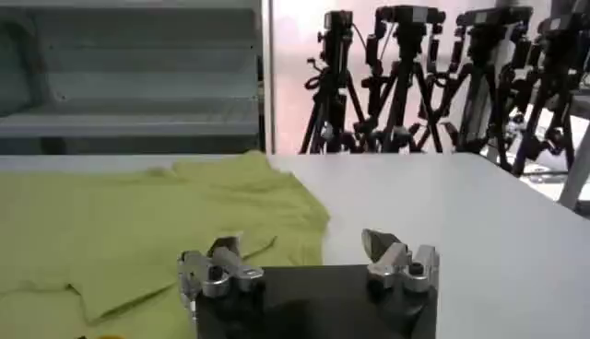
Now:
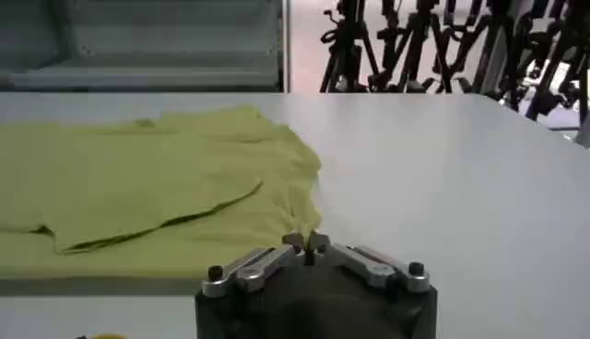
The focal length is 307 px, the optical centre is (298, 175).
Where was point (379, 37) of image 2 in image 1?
[363, 85]
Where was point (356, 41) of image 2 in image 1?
[340, 90]
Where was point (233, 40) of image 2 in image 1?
[215, 86]
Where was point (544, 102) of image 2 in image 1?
[531, 148]
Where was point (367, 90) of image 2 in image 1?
[353, 138]
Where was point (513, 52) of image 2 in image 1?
[497, 100]
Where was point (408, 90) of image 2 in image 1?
[395, 136]
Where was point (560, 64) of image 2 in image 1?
[543, 110]
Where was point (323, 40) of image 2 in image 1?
[307, 86]
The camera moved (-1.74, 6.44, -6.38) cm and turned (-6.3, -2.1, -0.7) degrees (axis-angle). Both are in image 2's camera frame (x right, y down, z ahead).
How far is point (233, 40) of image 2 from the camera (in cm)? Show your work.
Match in image 1: (215, 86)
Lens distortion: small
With the camera's turn undone = (215, 86) rotated by (6.3, 2.1, 0.7) degrees = (225, 48)
Parallax in x = 225 - 233 = -8 px, too small to triangulate
Depth ≈ 129.7 cm
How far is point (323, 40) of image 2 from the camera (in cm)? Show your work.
Match in image 1: (307, 86)
Lens distortion: small
With the camera's turn undone = (307, 86) rotated by (6.3, 2.1, 0.7) degrees = (320, 48)
Parallax in y = 48 - 40 = 8 px, too small to triangulate
Depth ≈ 126.2 cm
